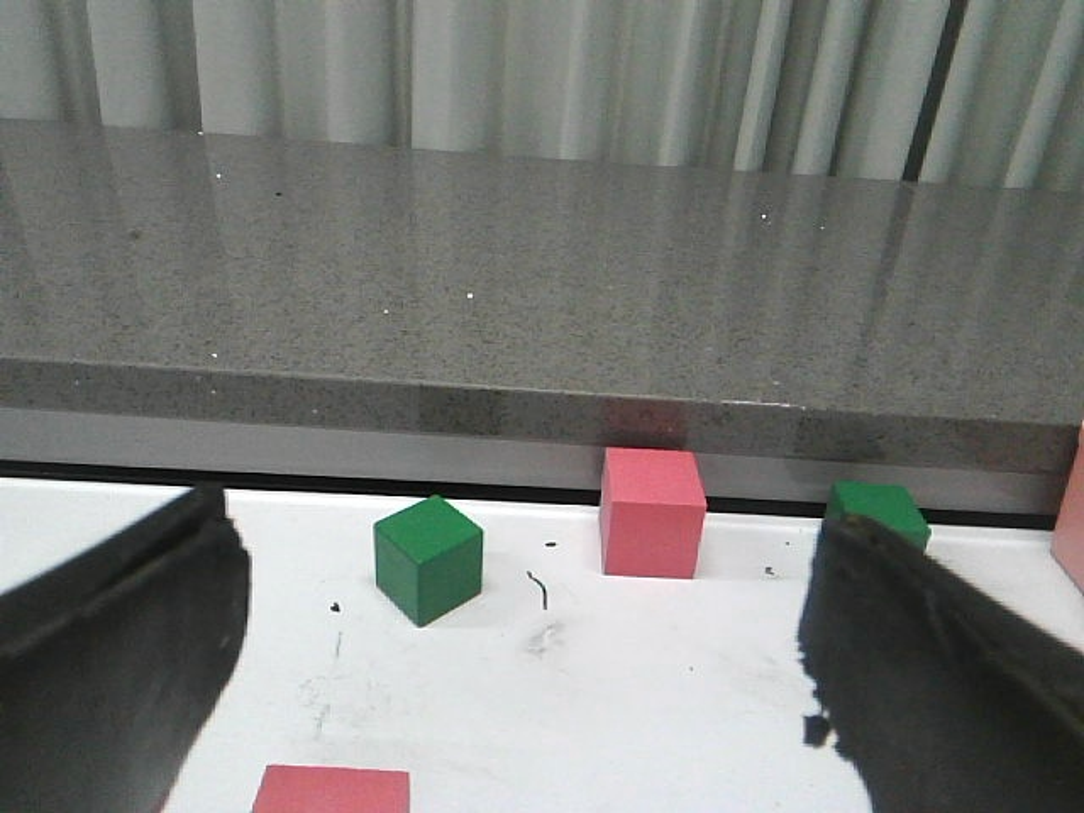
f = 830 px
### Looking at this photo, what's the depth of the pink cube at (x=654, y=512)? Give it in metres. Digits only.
0.523

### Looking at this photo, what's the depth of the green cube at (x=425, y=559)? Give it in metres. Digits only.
0.479

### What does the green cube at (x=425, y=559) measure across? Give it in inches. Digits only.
3.0

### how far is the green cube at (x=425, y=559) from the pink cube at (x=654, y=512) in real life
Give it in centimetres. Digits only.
14.6

